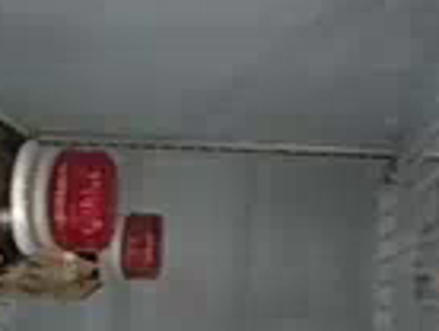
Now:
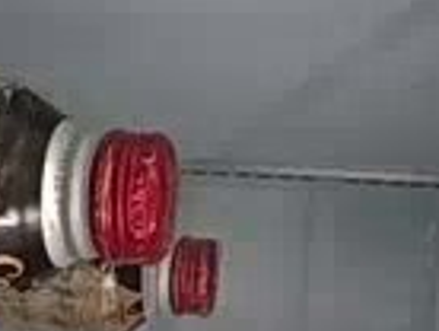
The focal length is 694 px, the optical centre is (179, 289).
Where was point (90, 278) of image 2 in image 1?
[53, 252]
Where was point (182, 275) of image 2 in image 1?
[132, 246]
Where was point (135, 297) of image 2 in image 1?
[92, 266]
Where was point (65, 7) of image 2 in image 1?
[23, 25]
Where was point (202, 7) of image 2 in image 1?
[138, 26]
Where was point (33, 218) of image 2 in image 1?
[6, 220]
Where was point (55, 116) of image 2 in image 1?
[20, 139]
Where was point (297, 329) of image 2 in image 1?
[240, 283]
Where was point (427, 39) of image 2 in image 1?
[328, 48]
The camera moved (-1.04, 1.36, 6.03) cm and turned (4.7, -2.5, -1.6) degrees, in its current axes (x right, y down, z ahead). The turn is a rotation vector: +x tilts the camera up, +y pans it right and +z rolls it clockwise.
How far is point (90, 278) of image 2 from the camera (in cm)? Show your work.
In image 1: (53, 252)
Lens distortion: small
Without the rotation = (53, 252) rotated by (-4.7, 2.5, 1.6) degrees = (84, 306)
Parallax in y = 306 - 278 = 28 px
Pixels from centre = 306 - 289 = 17 px
Depth = (focal length × move down - pixels from centre × move ahead) / parallax = (694 × 1.36 - 17 × 6.03) / 28 = (943.84 - 102.51) / 28 = 841.33 / 28 = 30.0 cm
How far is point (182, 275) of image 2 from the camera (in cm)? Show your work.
In image 1: (132, 246)
Lens distortion: small
Without the rotation = (132, 246) rotated by (-4.7, 2.5, 1.6) degrees = (163, 302)
Parallax in y = 302 - 275 = 27 px
Pixels from centre = 302 - 289 = 13 px
Depth = (focal length × move down - pixels from centre × move ahead) / parallax = (694 × 1.36 - 13 × 6.03) / 27 = (943.84 - 78.39) / 27 = 865.45 / 27 = 32.1 cm
